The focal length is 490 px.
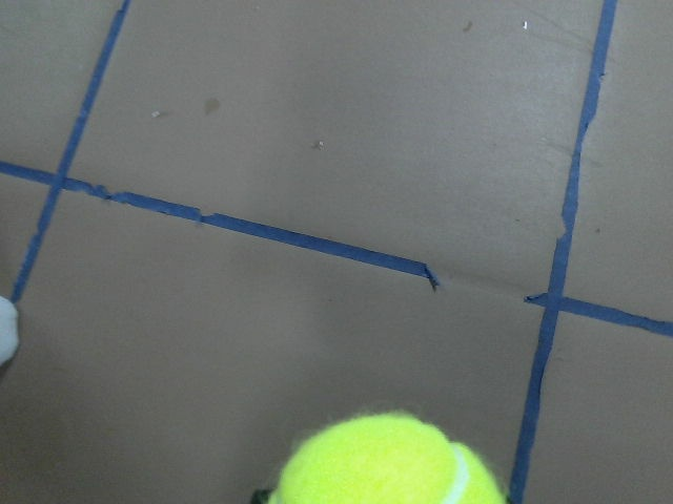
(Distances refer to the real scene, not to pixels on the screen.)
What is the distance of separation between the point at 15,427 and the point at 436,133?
38.9cm

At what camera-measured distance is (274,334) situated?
0.356 m

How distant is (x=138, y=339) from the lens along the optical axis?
1.202 ft

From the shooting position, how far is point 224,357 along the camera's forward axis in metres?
0.357

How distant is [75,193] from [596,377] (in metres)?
0.416

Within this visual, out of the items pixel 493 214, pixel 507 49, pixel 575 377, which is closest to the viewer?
pixel 575 377

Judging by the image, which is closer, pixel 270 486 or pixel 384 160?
pixel 270 486

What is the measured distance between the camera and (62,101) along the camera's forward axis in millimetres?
417

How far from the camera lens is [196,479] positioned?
0.342 meters

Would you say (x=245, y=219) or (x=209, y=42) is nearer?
(x=245, y=219)

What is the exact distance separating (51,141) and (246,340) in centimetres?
24.2

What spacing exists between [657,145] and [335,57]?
251mm

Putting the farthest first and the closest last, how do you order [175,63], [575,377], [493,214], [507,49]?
[175,63] → [507,49] → [493,214] → [575,377]

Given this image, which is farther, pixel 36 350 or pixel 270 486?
pixel 36 350

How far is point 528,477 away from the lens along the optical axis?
1.042 ft

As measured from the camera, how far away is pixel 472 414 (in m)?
0.329

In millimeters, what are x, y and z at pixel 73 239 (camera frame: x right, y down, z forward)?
(-212, -8, 389)

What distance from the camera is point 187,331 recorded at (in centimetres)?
36.4

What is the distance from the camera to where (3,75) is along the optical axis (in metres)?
0.430

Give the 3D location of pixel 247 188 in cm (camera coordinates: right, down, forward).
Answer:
(-7.1, -4.9, 38.1)

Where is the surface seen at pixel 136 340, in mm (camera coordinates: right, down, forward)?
(-152, 68, 367)

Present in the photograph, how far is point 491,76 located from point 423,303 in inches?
7.31

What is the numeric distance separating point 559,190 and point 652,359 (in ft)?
0.426
